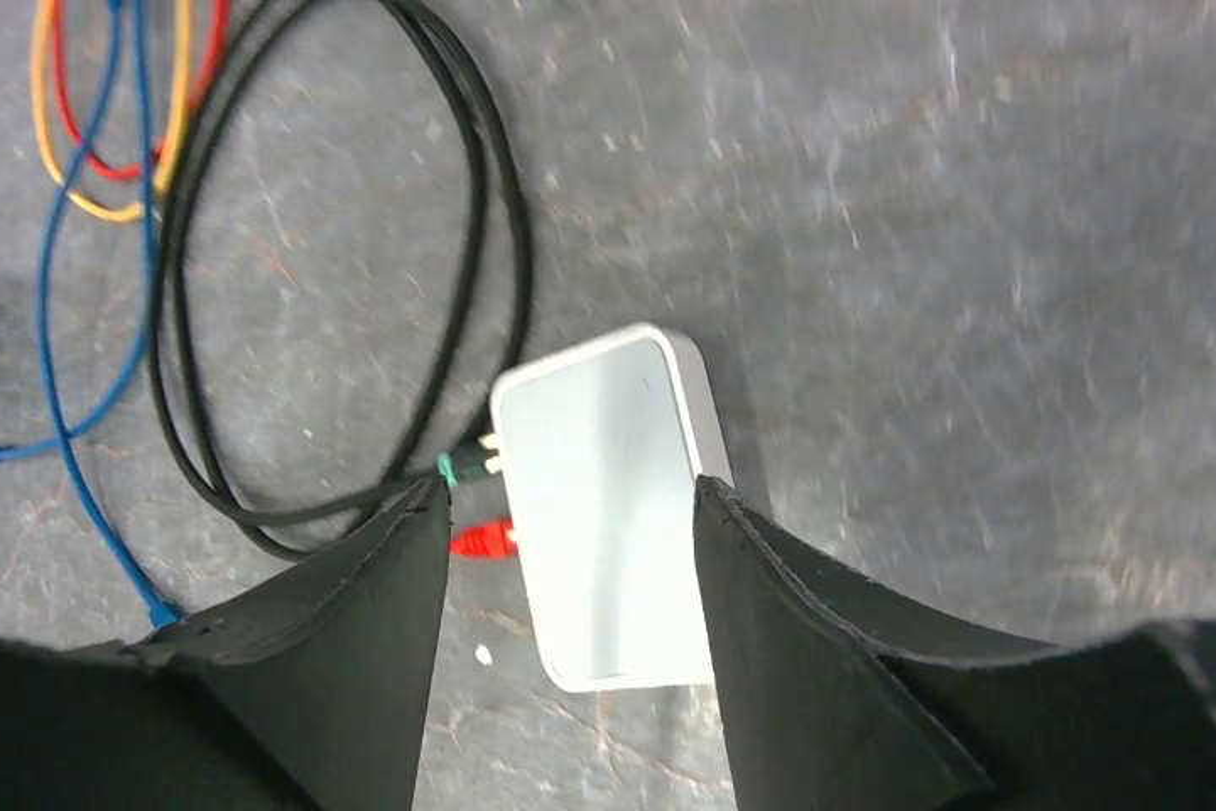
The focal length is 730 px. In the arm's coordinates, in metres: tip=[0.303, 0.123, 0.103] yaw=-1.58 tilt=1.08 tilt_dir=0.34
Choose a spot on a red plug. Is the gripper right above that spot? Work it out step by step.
Red plug: at (483, 541)
Where the gripper would land: (732, 487)
Gap right in the image ≈ -0.090 m
Gap up in the image ≈ -0.020 m
Image right, in the arm's axes = (cos(yaw), sin(yaw)) = (cos(-1.58), sin(-1.58)) = (-0.009, -1.000)
Image up, in the arm's axes = (-sin(yaw), cos(yaw)) = (1.000, -0.009)
Move = gap right × image right + gap up × image up = -0.090 × (-0.009, -1.000) + (-0.020) × (1.000, -0.009) = (-0.019, 0.090) m
Goal = tip + move = (0.303, 0.123) + (-0.019, 0.090) = (0.284, 0.213) m
Distance to move = √((-0.019)² + 0.090²) = 0.092 m
Lined up (within 0.02 m)? 0.092 ≥ 0.02, so no
